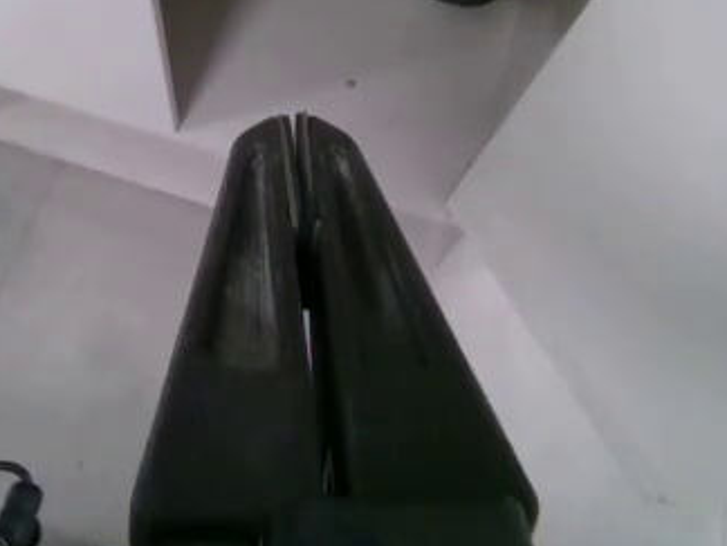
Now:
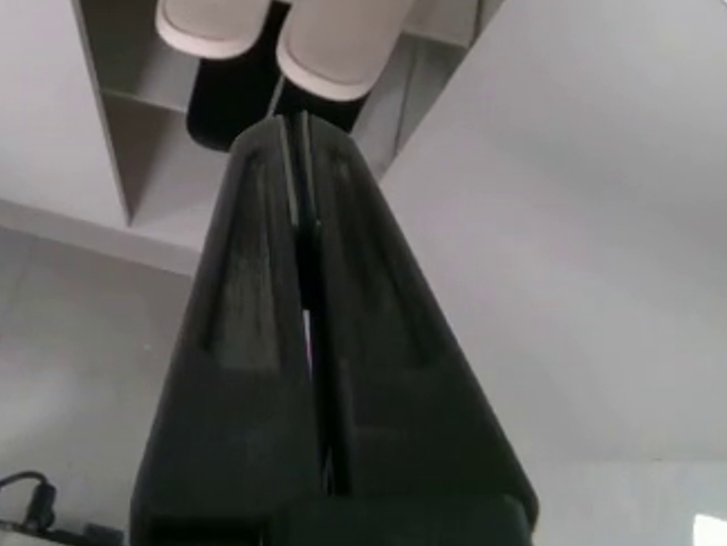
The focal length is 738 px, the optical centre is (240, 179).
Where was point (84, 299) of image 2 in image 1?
[110, 247]
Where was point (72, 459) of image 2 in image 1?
[82, 458]
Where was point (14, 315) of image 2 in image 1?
[20, 262]
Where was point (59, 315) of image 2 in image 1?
[77, 265]
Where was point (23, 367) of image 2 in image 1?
[25, 328]
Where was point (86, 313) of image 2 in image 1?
[111, 265]
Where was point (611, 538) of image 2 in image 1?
out of view
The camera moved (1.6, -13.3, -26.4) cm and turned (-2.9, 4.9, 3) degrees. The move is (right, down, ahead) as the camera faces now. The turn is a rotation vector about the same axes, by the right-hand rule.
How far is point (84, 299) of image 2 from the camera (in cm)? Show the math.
Match in image 1: (110, 247)
Lens distortion: small
With the camera's turn undone = (110, 247) rotated by (2.9, -4.9, -3) degrees = (47, 219)
Parallax in y = 219 − 299 = -80 px
Pixels from centre = 219 − 179 = 40 px
Depth = (focal length × move down − pixels from centre × move ahead) / parallax = (738 × (-13.3) − 40 × (-26.4)) / (-80) = (-9815.4 − (-1056)) / (-80) = -8759.4 / (-80) = 109.5 cm
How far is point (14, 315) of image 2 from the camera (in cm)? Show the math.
Match in image 1: (20, 262)
Lens distortion: small
With the camera's turn undone = (20, 262) rotated by (2.9, -4.9, -3) degrees = (-46, 240)
Parallax in y = 240 − 315 = -75 px
Pixels from centre = 240 − 179 = 61 px
Depth = (focal length × move down − pixels from centre × move ahead) / parallax = (738 × (-13.3) − 61 × (-26.4)) / (-75) = (-9815.4 − (-1610.4)) / (-75) = -8205 / (-75) = 109.4 cm
